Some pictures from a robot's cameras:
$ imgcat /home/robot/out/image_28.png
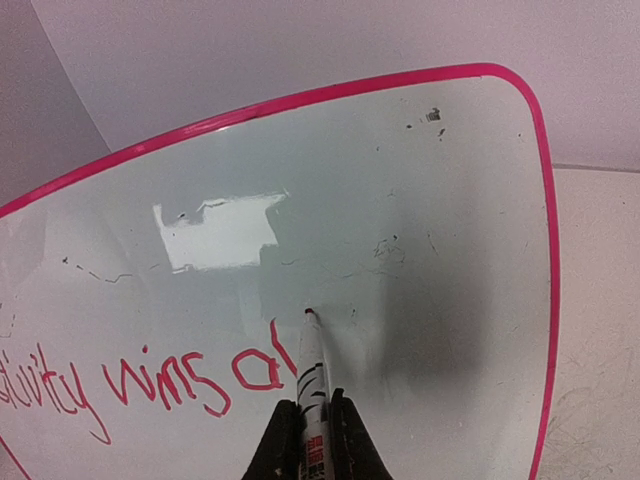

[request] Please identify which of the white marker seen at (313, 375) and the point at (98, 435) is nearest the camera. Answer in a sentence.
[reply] Looking at the white marker seen at (313, 375) and the point at (98, 435), the camera sits closer to the white marker seen at (313, 375).
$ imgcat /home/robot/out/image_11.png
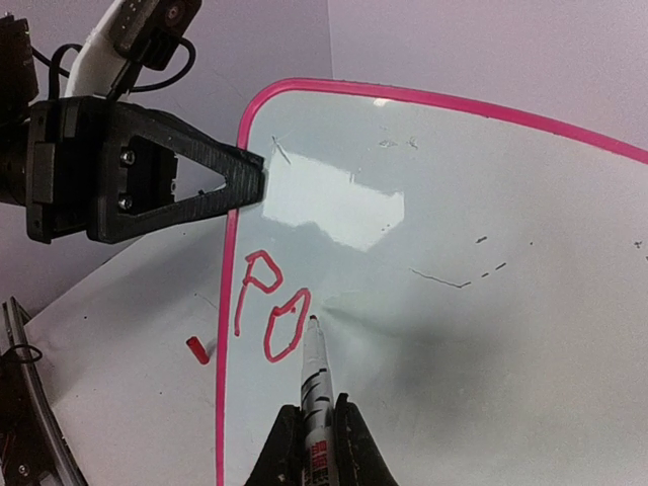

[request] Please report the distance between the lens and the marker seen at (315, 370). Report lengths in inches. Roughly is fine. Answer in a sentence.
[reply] Relative to the camera, the marker seen at (315, 370) sits at a depth of 4 inches.
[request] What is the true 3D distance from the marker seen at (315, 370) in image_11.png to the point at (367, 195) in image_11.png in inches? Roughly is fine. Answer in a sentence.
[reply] The estimated distance from the point at (367, 195) in image_11.png to the marker seen at (315, 370) in image_11.png is 3 inches.
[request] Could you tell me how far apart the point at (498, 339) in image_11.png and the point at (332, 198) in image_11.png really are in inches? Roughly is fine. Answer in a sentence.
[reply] The vector from the point at (498, 339) in image_11.png to the point at (332, 198) in image_11.png has a length of 4 inches.
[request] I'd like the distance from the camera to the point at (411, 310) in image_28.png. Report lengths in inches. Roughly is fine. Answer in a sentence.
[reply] The z-distance from the camera to the point at (411, 310) in image_28.png is 6 inches.
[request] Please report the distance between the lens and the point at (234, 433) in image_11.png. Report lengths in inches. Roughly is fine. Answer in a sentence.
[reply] Along the camera's viewing axis, the point at (234, 433) in image_11.png is 7 inches out.
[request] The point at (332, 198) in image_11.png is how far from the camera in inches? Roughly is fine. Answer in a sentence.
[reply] The point at (332, 198) in image_11.png has a depth from the camera of 6 inches.
